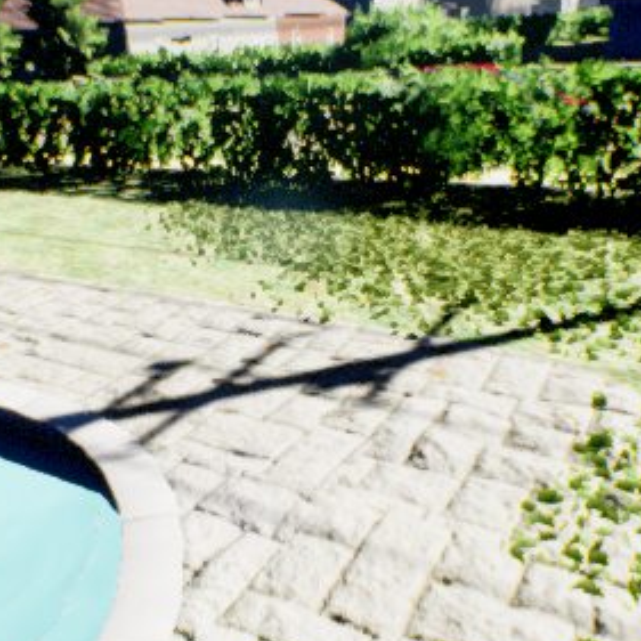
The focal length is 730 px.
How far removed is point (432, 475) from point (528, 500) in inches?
23.1

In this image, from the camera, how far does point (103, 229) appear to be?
10572 mm

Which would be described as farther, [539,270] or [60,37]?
[60,37]

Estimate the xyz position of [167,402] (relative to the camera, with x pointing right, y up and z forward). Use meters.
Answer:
(-1.17, -0.62, 5.41)

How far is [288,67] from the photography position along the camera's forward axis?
30.3 m

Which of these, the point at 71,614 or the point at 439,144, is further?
the point at 439,144

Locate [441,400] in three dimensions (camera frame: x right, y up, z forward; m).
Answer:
(0.85, -0.58, 5.34)

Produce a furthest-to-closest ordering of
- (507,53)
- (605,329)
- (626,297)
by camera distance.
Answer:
(507,53), (626,297), (605,329)

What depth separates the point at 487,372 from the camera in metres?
5.74

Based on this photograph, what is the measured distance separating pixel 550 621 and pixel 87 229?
8967 millimetres

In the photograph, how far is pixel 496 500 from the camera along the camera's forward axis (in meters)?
4.20

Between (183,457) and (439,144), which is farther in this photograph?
(439,144)

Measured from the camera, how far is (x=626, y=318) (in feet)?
21.4

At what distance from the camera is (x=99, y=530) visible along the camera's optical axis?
5177 mm

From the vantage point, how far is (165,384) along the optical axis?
5700mm

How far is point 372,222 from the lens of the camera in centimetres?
999

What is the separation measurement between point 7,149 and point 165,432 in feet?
40.6

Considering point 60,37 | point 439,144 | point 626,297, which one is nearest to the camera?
point 626,297

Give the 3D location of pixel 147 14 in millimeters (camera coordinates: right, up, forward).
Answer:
(-9356, 16219, 38682)

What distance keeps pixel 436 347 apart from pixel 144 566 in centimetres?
333

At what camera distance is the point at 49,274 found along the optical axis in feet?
28.0

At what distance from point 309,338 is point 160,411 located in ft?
5.52

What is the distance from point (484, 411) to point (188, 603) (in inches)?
101
